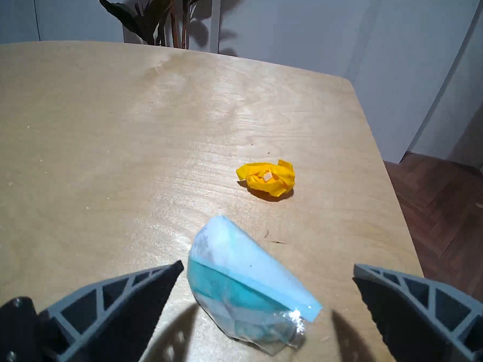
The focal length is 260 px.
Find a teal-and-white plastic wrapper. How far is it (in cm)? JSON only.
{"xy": [252, 297], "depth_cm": 11.8}
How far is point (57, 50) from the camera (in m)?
0.41
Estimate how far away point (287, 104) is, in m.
0.36
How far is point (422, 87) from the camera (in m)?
1.36
